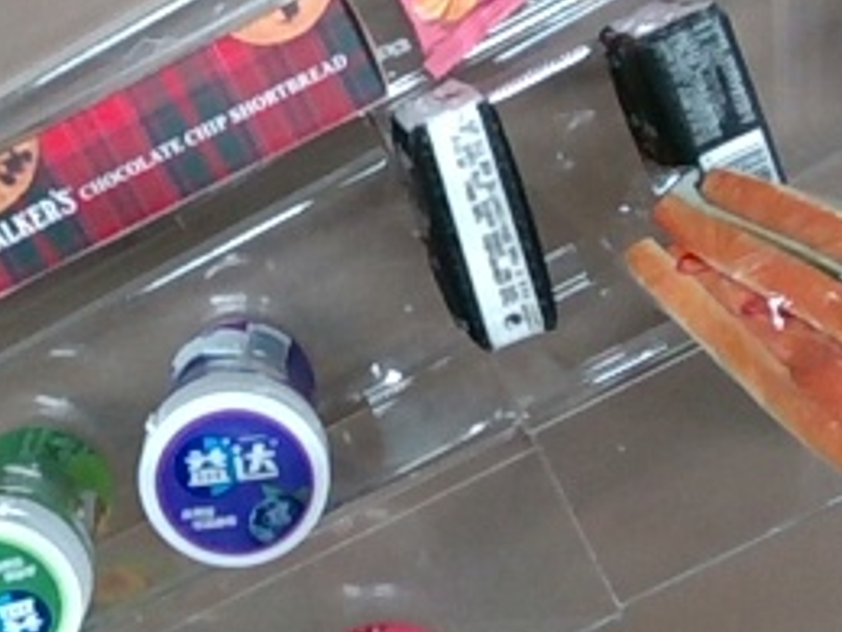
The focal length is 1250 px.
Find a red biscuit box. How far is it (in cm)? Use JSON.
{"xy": [34, 205], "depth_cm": 39.7}
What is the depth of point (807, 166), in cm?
50.4
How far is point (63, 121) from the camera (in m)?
0.390
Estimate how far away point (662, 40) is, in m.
0.353
